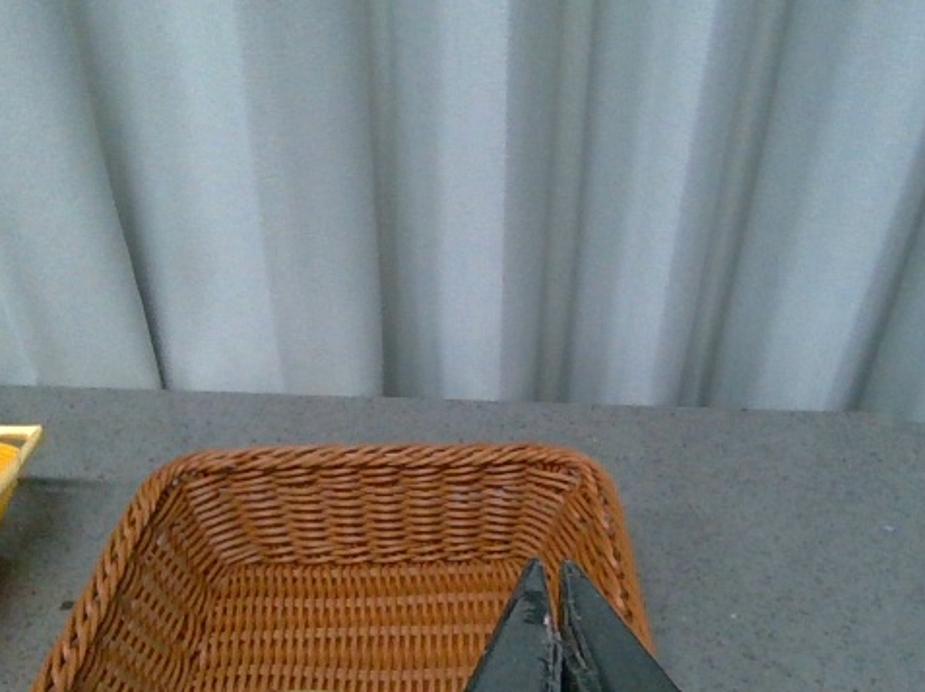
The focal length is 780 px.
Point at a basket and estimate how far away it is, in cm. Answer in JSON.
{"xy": [353, 570], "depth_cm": 41.6}
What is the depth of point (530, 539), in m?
0.420
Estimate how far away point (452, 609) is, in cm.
39.4
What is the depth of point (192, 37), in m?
0.451
